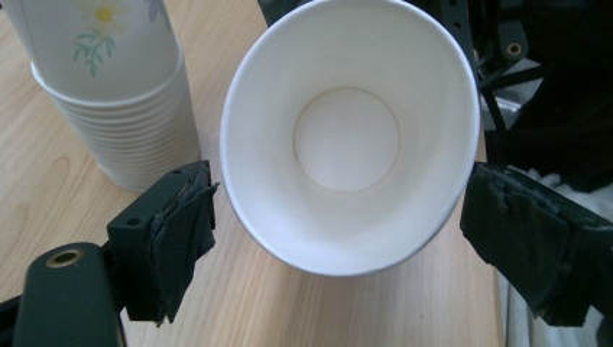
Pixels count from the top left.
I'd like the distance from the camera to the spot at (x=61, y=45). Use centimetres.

12.8 centimetres

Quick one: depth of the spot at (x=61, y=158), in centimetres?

23.3 centimetres

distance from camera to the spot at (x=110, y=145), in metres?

0.179 metres

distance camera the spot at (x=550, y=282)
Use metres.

0.068 metres

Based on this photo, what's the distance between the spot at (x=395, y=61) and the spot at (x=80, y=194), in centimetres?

23.3 centimetres

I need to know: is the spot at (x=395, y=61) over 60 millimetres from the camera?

yes

